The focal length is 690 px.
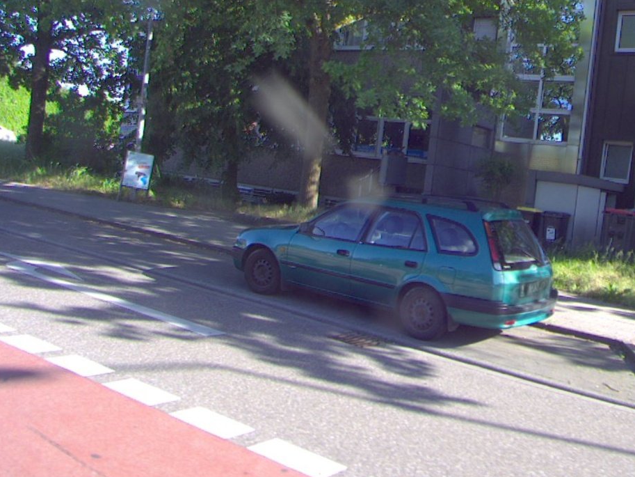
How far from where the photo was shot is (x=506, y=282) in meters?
6.79

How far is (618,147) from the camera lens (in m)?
19.3

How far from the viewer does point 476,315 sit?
269 inches

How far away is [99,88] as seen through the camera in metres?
29.5

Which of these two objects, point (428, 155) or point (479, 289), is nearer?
point (479, 289)

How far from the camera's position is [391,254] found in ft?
24.7

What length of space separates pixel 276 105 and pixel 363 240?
1377cm

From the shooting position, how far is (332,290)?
813 cm

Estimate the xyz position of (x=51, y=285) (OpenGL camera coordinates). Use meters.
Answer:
(-2.90, -0.49, -8.42)

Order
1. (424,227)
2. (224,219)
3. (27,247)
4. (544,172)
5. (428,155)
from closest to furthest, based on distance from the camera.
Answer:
1. (424,227)
2. (27,247)
3. (224,219)
4. (544,172)
5. (428,155)

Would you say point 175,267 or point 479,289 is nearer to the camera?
point 479,289

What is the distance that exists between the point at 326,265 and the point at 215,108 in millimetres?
12697

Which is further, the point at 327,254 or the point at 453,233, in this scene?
the point at 327,254

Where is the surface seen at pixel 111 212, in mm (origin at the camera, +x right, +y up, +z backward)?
(-4362, 579, -16065)

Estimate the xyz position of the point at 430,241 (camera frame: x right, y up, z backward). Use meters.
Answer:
(1.22, -0.04, -7.29)

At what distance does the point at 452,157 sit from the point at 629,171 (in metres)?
5.29

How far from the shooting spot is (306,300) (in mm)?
8869

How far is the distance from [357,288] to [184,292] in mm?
2321

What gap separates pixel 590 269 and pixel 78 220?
33.2ft

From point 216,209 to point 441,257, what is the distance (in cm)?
1285

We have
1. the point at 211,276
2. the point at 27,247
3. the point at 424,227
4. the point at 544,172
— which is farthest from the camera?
the point at 544,172

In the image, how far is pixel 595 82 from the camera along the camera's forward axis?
63.6 ft

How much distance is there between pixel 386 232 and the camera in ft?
25.9
